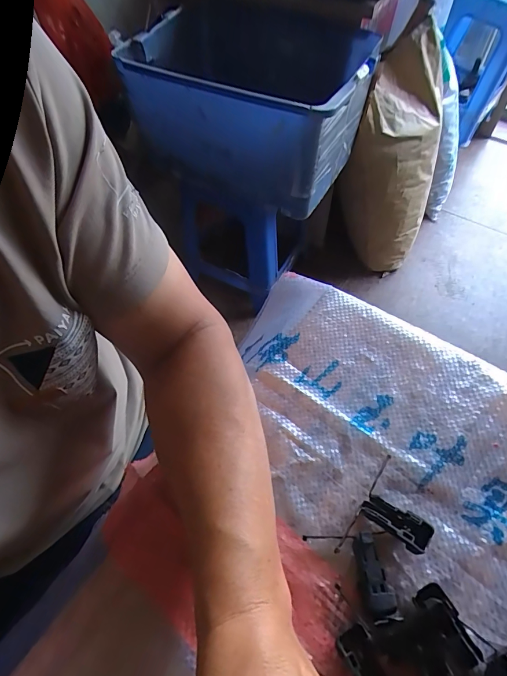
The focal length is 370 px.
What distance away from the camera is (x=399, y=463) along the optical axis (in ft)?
0.97

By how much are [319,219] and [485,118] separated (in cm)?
110.0

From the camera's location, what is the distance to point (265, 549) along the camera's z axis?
0.21 m

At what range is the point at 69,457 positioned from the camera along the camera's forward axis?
0.31 meters

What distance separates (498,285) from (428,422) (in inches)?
50.28

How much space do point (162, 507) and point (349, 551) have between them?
143 millimetres

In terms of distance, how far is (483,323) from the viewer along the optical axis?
1.26m

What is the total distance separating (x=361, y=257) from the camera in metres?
1.35

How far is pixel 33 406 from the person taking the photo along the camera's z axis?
0.27m

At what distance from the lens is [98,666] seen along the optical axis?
243 millimetres

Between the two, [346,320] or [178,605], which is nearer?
[178,605]

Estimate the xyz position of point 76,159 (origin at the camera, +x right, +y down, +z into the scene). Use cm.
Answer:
(-9.5, -9.6, 19.9)

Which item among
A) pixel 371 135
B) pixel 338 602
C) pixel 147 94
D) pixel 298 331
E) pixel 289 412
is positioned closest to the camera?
pixel 338 602

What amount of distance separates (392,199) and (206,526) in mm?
1123

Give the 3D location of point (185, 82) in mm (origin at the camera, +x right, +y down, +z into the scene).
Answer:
(-127, -479, 690)

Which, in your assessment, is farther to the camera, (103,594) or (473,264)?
(473,264)

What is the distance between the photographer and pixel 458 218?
150.1cm

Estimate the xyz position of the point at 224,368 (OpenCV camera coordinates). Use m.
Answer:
(-0.021, 0.023, 0.274)

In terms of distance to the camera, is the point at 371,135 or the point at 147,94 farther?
the point at 371,135

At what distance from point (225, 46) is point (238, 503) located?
0.98 meters

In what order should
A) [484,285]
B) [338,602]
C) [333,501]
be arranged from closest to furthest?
[338,602] < [333,501] < [484,285]

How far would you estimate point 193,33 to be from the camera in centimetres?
86.4

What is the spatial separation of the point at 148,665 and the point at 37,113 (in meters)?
0.33
